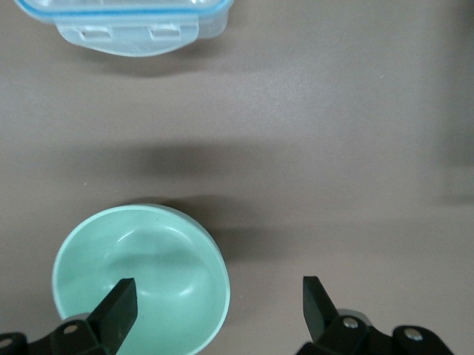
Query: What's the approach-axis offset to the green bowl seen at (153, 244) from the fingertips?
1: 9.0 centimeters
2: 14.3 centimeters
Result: 1
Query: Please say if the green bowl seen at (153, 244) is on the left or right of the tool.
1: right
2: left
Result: 2
